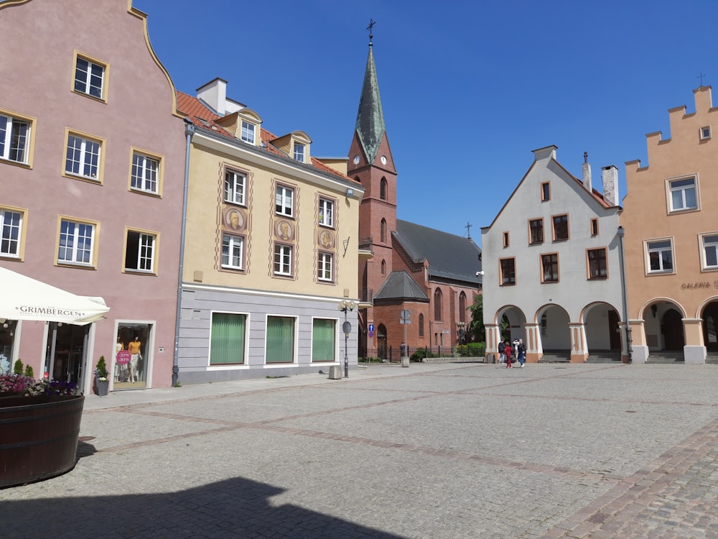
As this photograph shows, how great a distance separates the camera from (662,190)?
30.9 metres

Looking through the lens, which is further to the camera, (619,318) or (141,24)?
(619,318)

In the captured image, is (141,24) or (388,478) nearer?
(388,478)

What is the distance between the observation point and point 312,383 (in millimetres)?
20953

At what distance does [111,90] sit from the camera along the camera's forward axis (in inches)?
760

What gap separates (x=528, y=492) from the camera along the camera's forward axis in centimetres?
577

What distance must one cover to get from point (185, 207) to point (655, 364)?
84.9ft

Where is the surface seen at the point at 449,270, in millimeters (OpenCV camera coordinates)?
(10571, 125, 61250)

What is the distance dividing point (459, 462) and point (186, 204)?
1711 cm

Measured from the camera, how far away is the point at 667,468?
6.61 metres

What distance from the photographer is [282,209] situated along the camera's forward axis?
2539 cm

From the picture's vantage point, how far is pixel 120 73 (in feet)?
64.6

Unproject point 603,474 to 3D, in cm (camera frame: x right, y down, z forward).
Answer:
(298, 250, 641)

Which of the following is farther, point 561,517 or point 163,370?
point 163,370

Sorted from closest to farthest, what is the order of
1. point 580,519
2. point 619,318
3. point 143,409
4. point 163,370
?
point 580,519 → point 143,409 → point 163,370 → point 619,318

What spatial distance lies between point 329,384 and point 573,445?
45.0 ft

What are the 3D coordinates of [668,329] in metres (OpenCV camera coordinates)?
(19.56, 3.78, 33.22)

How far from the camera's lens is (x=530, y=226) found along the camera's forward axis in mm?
36656

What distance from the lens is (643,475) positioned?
6.35 meters

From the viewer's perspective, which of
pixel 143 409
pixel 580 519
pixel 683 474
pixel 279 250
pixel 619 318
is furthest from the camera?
pixel 619 318

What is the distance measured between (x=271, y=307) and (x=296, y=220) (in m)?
4.60

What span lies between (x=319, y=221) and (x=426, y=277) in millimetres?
28924

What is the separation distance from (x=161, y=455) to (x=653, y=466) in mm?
6919
